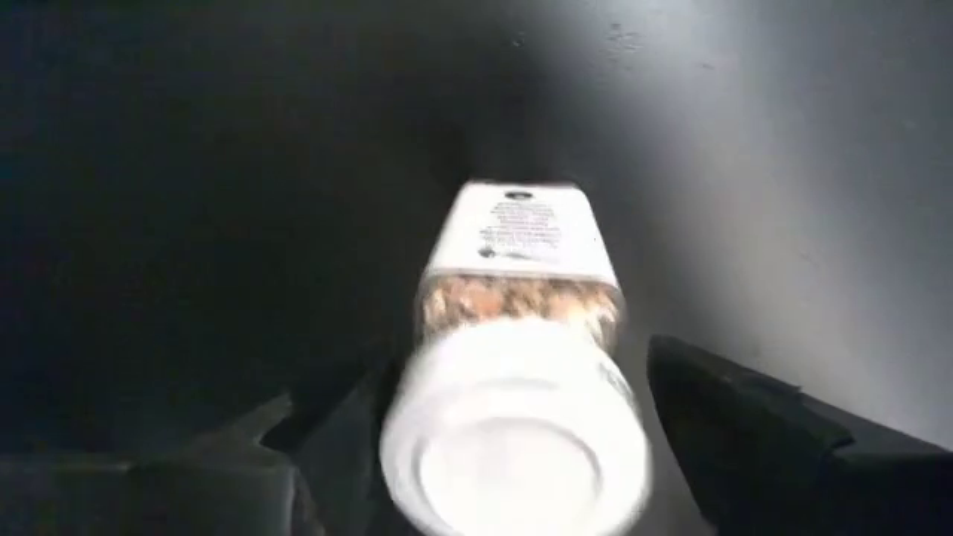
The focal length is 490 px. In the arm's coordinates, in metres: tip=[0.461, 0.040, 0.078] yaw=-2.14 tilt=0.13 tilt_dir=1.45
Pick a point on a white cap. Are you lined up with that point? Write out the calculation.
White cap: pixel (512, 445)
Where the gripper would land: (530, 355)
Gap right in the image ≈ -0.001 m
Gap up in the image ≈ 0.010 m (measured parallel to the ground, though from here the point appears below the landing spot)
Image right, in the arm's axes = (cos(yaw), sin(yaw)) = (cos(-2.14), sin(-2.14)) = (-0.539, -0.842)
Image up, in the arm's axes = (-sin(yaw), cos(yaw)) = (0.842, -0.539)
Move = gap right × image right + gap up × image up = -0.001 × (-0.539, -0.842) + 0.010 × (0.842, -0.539) = (0.009, -0.005) m
Goal = tip + move = (0.461, 0.040) + (0.009, -0.005) = (0.470, 0.035) m
Distance to move = √(0.009² + (-0.005)²) = 0.010 m
Lined up (within 0.02 m)? 0.010 < 0.02, so yes
